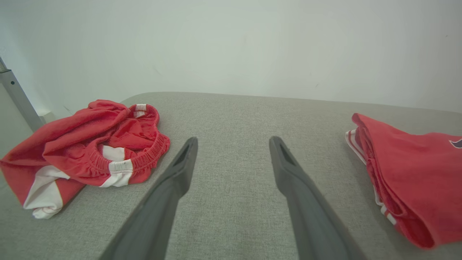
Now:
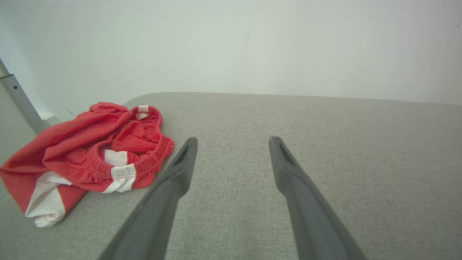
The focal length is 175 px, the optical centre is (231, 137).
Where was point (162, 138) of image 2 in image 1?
[159, 135]
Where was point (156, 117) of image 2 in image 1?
[153, 115]
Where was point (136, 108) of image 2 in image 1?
[134, 106]
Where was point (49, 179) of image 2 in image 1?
[48, 172]
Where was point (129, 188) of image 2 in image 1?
[125, 183]
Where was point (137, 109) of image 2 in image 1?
[135, 108]
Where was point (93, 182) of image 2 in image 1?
[91, 176]
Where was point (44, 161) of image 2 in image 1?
[43, 154]
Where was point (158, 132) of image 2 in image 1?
[155, 130]
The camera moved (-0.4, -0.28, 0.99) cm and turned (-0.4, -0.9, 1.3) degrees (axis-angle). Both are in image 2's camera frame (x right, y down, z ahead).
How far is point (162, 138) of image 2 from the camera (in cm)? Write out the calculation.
Match in image 1: (159, 135)
Lens distortion: small
With the camera's turn undone = (159, 135) rotated by (0.4, 0.9, -1.3) degrees = (162, 135)
Disparity in y = 135 - 138 = -3 px, too small to triangulate
Depth ~ 25.0 cm
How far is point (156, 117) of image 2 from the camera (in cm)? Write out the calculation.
Match in image 1: (153, 115)
Lens distortion: small
With the camera's turn undone = (153, 115) rotated by (0.4, 0.9, -1.3) degrees = (156, 116)
Disparity in y = 116 - 117 = -1 px, too small to triangulate
Depth ~ 32.2 cm
